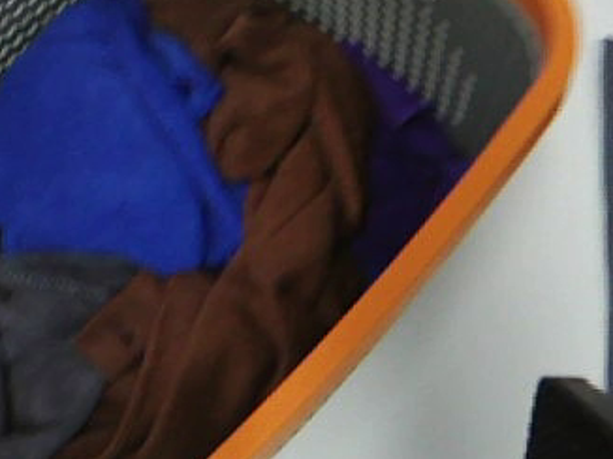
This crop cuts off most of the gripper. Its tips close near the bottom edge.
Is the blue cloth at pixel x=93, y=164 left or right of the robot hand?
Looks like left.
How far in front of the tool tip does the brown cloth at pixel x=188, y=347 sit along the gripper's pointing direction, ignoring sideways offset?
Roughly 259 mm.
distance left right from fingers to the brown cloth at pixel x=188, y=347?
I'd say 16 mm to the left.
how far in front of the tool tip is the blue cloth at pixel x=93, y=164, along the approach
336 mm or so.
